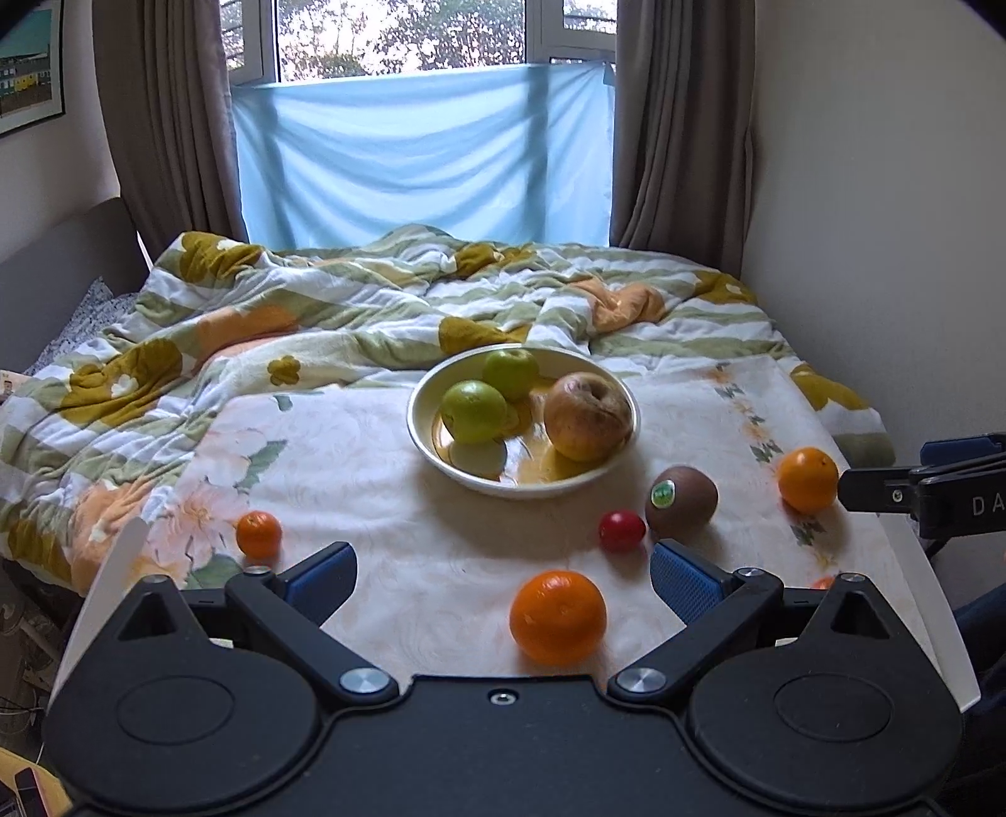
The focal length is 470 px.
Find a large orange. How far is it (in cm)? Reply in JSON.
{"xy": [558, 618], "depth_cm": 24.0}
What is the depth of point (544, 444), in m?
0.40
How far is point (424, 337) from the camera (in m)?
0.82
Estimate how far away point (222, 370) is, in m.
0.77
